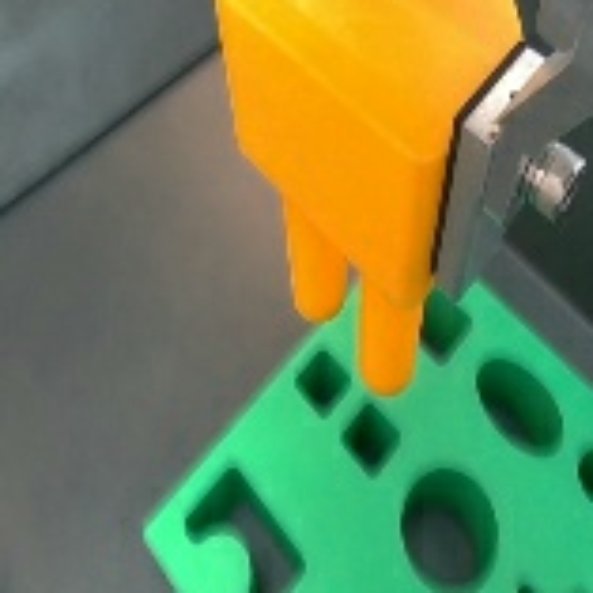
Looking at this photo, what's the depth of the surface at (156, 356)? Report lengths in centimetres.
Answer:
42.8 centimetres
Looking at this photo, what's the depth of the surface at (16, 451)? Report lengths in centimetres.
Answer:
40.3 centimetres
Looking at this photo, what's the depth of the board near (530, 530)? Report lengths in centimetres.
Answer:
31.9 centimetres
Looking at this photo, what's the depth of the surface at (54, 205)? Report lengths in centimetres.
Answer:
48.8 centimetres
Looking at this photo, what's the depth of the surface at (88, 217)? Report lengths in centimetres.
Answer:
48.2 centimetres
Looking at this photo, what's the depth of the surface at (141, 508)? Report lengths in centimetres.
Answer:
38.4 centimetres
